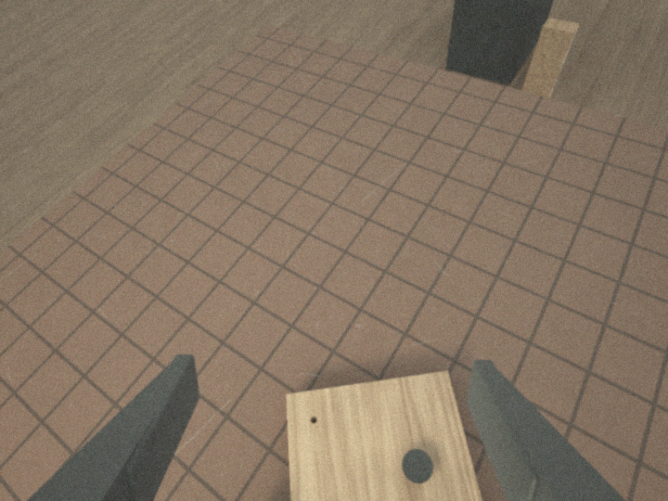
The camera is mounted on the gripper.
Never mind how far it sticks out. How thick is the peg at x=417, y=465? 2.3cm
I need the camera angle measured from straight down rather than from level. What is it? 33°
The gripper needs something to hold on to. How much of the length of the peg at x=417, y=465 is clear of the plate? 0.6cm
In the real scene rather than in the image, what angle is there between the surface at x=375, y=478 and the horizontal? 0°
